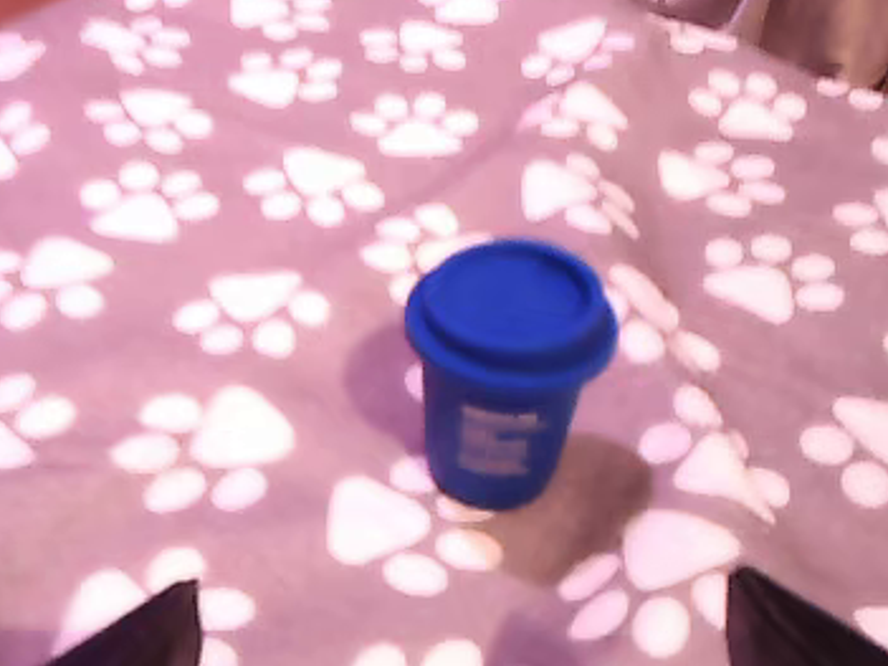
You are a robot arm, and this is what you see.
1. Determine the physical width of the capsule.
Approx. 32 mm.
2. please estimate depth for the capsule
Approx. 182 mm.
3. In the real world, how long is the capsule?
Approx. 47 mm.
